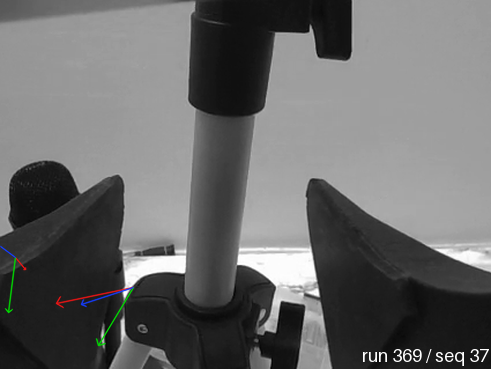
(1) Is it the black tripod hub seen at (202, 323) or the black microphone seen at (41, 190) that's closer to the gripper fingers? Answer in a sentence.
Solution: Given the black tripod hub seen at (202, 323) and the black microphone seen at (41, 190), the closer one to the gripper is the black tripod hub.
